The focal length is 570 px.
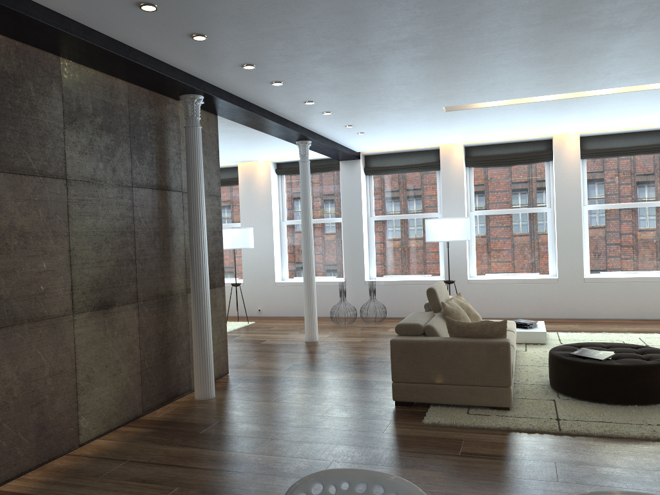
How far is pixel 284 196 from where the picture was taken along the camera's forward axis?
37.1 ft

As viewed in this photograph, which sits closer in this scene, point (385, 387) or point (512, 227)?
point (385, 387)

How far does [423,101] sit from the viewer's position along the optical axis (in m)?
6.50

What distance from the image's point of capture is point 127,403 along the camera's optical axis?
15.8 feet

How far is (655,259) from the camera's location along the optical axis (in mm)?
9222

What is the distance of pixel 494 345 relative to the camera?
4690 millimetres

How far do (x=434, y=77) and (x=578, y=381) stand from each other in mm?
3063

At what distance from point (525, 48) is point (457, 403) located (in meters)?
3.01

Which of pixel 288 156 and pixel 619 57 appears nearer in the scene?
pixel 619 57

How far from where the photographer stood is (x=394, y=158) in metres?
10.5

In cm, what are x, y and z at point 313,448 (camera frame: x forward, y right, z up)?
(407, -12, -143)

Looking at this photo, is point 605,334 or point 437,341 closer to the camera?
point 437,341

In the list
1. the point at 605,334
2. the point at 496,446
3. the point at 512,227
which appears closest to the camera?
the point at 496,446

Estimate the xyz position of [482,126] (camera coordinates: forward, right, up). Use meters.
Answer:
(8.16, 2.18, 1.73)

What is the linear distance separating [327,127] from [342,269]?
3.73 m

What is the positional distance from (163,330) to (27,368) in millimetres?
1534

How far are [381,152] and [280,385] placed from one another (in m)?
5.66

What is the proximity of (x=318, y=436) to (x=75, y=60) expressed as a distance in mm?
3354

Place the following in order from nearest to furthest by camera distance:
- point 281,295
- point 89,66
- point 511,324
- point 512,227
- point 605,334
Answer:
point 89,66 < point 511,324 < point 605,334 < point 512,227 < point 281,295

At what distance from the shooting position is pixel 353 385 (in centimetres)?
576

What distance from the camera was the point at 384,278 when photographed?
1066cm

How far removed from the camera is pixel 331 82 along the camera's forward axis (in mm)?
5555

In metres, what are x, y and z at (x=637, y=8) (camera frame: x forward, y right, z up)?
(3.97, 2.13, 1.66)
